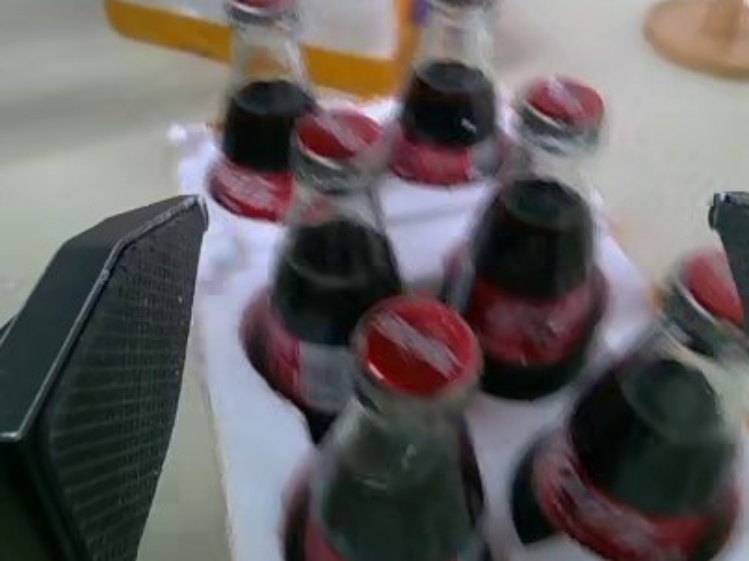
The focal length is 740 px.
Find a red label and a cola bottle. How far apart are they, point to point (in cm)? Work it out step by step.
Red label: at (259, 195), depth ≈ 30.7 cm
Cola bottle: at (268, 97), depth ≈ 29.9 cm
Gap across the image ≈ 4.0 cm
Depth gap = 30.7 − 29.9 = 0.8 cm
Total distance = √(gap across the image² + depth gap²) = √(4.0² + 0.8²) = 4.1 cm
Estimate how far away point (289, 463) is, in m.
0.228
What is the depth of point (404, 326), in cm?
16.8
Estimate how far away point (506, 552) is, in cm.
21.8
